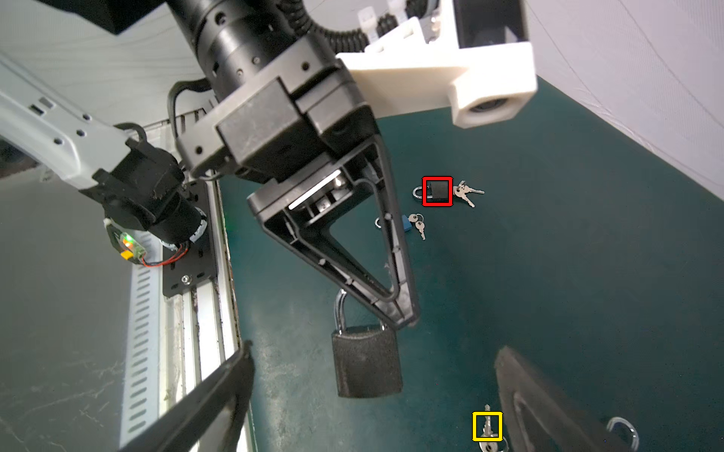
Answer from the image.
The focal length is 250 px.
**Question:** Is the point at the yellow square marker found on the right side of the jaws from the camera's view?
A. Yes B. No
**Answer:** A. Yes

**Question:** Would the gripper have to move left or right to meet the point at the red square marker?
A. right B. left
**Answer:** A. right

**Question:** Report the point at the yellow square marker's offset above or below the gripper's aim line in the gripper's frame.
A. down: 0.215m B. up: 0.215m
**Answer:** A. down: 0.215m

